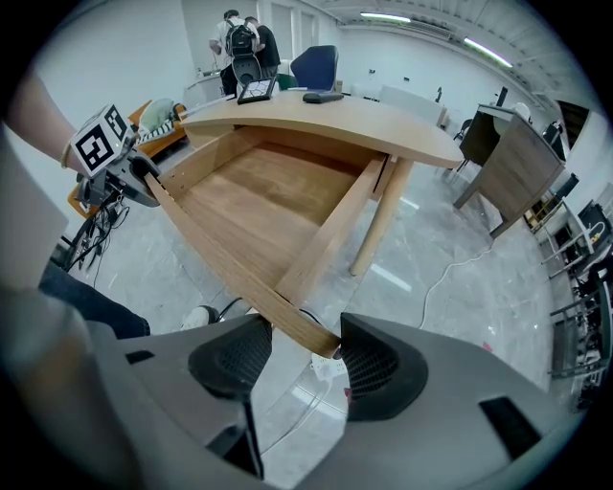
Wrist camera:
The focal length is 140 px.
please estimate depth for the point at (241,334)
Use a full sentence.

The point at (241,334) has a depth from the camera of 0.072m.

Okay, how far behind the point at (378,339) does the point at (282,204) sit? Use a full sentence.

With the point at (378,339) set to zero depth, the point at (282,204) sits at 0.141m.

Looking at this photo, what's the depth of the point at (195,133)? Use a full sentence.

From where the picture was taken, the point at (195,133) is about 0.372m away.

When you look at this photo, can you tell me which of the two, the point at (423,180) or the point at (375,323), is positioned farther away from the camera that took it? Use a full sentence.

Comparing the point at (423,180) with the point at (375,323), the object at greater depth is the point at (423,180).

